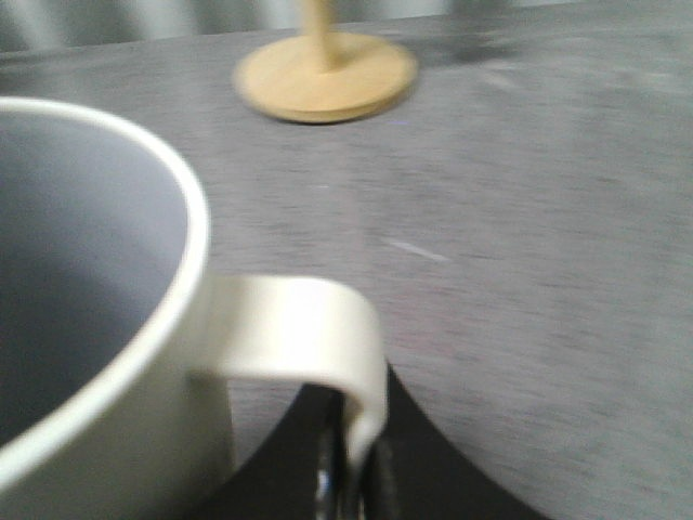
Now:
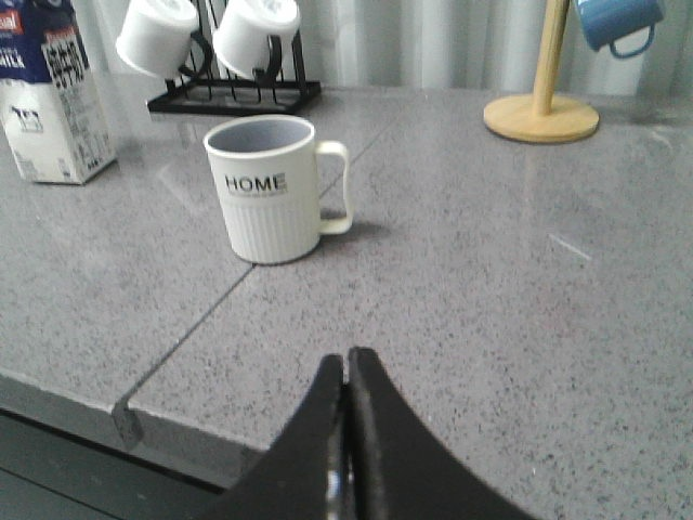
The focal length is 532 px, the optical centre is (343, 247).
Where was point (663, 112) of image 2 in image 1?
[490, 36]
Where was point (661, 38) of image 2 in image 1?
out of view
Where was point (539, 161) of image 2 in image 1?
[337, 159]
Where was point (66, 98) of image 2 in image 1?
out of view
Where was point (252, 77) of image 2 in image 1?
out of view
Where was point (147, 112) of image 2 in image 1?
out of view
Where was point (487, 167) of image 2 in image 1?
[256, 186]
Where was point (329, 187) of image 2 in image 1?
out of view
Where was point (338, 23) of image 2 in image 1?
out of view
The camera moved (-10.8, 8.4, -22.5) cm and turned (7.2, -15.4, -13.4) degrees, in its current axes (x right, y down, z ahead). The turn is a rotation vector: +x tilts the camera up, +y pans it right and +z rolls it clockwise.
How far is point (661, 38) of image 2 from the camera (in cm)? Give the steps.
In image 1: out of view, so can't triangulate
Depth by eye ≈ 68.6 cm
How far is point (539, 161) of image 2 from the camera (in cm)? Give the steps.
In image 1: (337, 159)
Lens distortion: small
With the camera's turn undone = (337, 159) rotated by (-7.2, 15.4, 13.4) degrees = (495, 242)
Disparity in y = 242 - 161 = 81 px
Pixels from centre = 242 - 247 = -5 px
Depth = (focal length × move down - pixels from centre × move ahead) / disparity = (532 × 8.4 - (-5) × (-22.5)) / 81 = (4468.8 - 112.5) / 81 = 4356.3 / 81 = 53.8 cm
